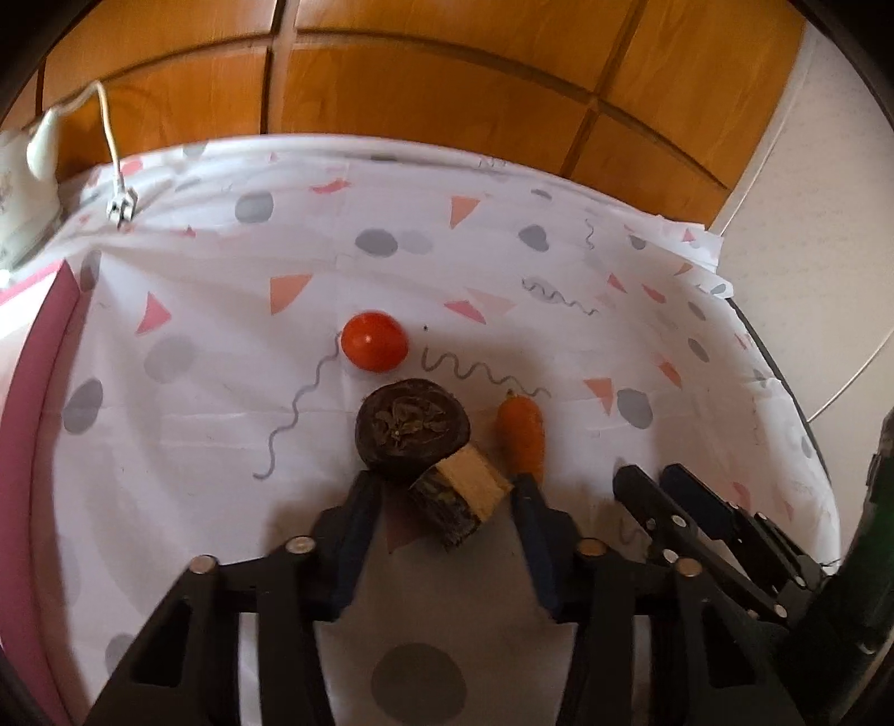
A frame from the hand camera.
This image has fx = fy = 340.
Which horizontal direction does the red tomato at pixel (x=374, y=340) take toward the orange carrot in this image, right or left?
Right
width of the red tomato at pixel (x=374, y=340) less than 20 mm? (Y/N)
N
